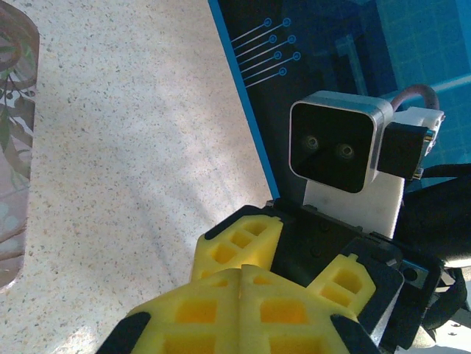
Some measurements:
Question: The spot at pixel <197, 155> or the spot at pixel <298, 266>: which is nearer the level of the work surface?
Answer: The spot at pixel <197, 155>.

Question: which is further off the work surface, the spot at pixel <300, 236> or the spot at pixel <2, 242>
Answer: The spot at pixel <300, 236>.

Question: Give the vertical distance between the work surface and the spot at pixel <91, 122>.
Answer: About 0 millimeters.

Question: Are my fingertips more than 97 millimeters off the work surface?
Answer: Yes.

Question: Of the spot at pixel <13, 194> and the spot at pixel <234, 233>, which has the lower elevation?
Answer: The spot at pixel <13, 194>.

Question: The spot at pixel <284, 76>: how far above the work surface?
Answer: About 89 millimeters.

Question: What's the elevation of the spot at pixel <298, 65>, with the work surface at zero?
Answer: About 127 millimeters.

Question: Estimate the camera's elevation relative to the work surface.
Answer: About 276 millimeters.

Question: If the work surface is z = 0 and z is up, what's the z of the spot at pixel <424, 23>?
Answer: About 358 millimeters.

